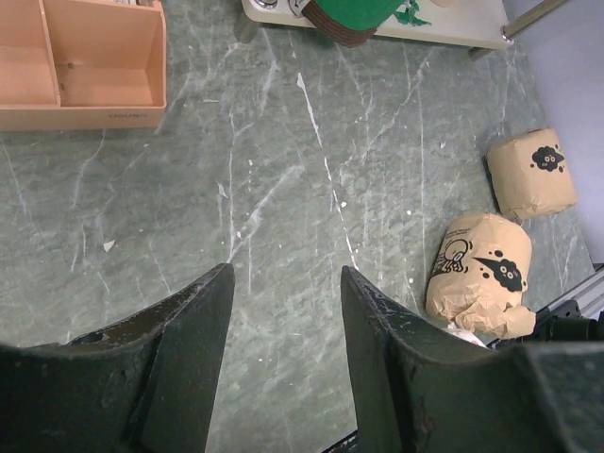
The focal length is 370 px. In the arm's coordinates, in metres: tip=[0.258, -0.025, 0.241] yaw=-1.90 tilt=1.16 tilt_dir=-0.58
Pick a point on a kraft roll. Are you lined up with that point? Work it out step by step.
Kraft roll: at (477, 287)
Going straight down, the gripper lands at: (184, 297)
Error right in the image ≈ 0.311 m
Error up in the image ≈ 0.015 m
Image right, in the arm's axes = (cos(yaw), sin(yaw)) = (cos(-1.90), sin(-1.90)) = (-0.323, -0.946)
Image up, in the arm's axes = (-sin(yaw), cos(yaw)) = (0.946, -0.323)
Move = error right · image right + error up · image up = 0.311 · (-0.323, -0.946) + 0.015 · (0.946, -0.323) = (-0.086, -0.299) m
Target = tip + move = (0.258, -0.025) + (-0.086, -0.299) = (0.172, -0.324) m
Distance to move = √((-0.086)² + (-0.299)²) = 0.311 m
Lined up (within 0.02 m)? 0.311 ≥ 0.02, so no
